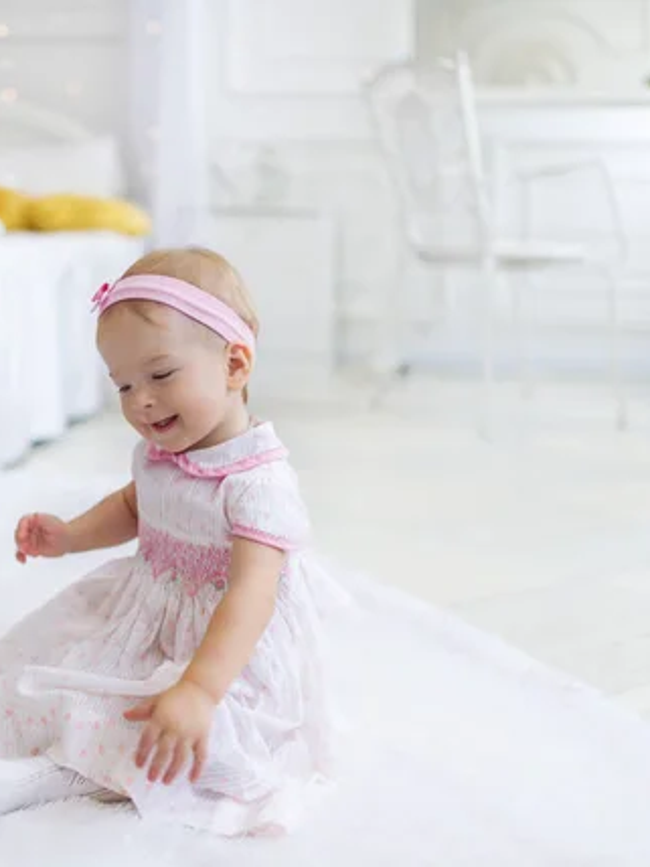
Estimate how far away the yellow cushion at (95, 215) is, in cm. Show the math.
Opposite edges: (25, 212), (150, 218)
True span ≈ 37.7 cm
Span in the image = sqrt((150 - 25)^2 + (218 - 212)^2) = 125 px
Focal length ≈ 1380 px
Depth = focal length * true span / span in the image = 1380 * 37.7 / 125 = 416.2 cm
